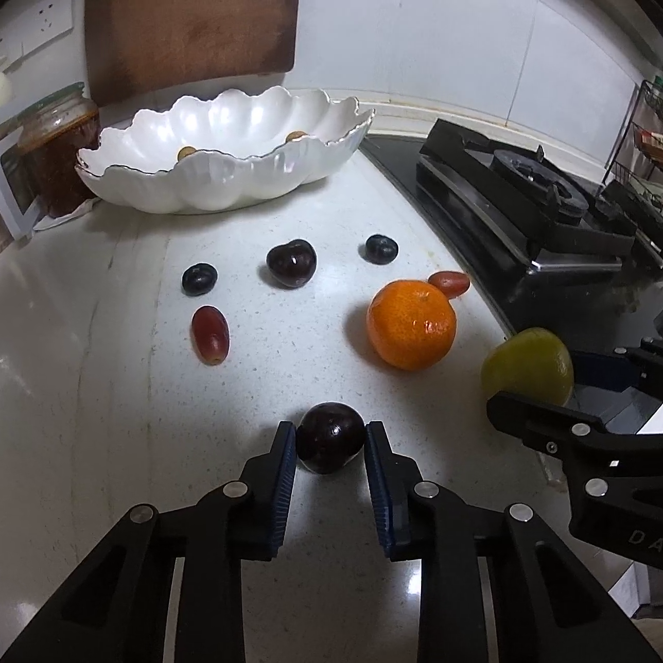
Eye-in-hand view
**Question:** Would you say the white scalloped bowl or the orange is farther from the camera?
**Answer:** white scalloped bowl

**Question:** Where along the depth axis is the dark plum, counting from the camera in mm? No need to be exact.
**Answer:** 112

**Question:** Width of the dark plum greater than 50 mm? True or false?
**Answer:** False

